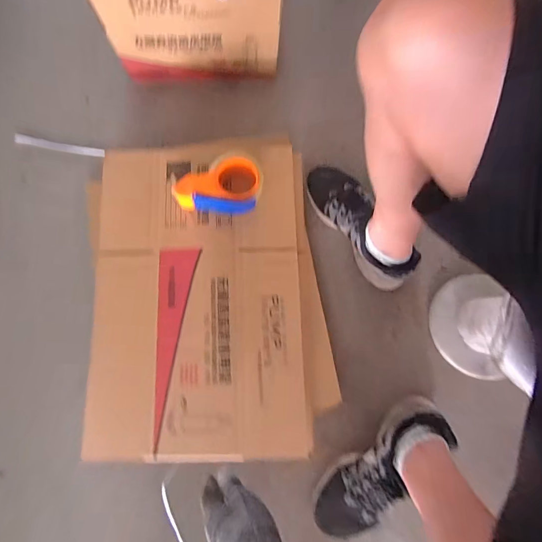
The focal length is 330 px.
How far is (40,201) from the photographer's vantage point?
0.733 metres

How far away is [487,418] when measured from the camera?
2.413 ft

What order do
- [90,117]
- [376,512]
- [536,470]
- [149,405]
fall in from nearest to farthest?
1. [536,470]
2. [149,405]
3. [376,512]
4. [90,117]

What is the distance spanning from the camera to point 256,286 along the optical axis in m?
0.615

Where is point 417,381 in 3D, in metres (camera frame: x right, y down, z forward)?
(0.293, 0.218, 0.730)

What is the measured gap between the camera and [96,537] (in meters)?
0.686

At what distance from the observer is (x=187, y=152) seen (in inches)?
24.70

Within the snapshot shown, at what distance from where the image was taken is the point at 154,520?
2.325 ft

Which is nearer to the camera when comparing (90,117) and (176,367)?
(176,367)

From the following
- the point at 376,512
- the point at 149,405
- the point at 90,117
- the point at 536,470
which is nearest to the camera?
the point at 536,470

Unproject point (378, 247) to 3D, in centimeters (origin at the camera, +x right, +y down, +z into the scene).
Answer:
(18.8, -4.7, 60.5)

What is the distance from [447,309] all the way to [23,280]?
93.0 centimetres

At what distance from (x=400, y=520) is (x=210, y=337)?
49.3 centimetres

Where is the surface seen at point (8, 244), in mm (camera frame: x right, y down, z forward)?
(-602, -64, 711)

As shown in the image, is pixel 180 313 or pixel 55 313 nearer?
pixel 180 313

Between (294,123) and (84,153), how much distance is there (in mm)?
510

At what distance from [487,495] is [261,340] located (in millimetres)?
532

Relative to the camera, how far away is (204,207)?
23.34 inches

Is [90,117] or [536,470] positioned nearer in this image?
[536,470]

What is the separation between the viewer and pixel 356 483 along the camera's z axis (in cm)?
62.3

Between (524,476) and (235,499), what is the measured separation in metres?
0.299

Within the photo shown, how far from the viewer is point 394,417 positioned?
2.291 feet

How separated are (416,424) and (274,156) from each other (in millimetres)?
535
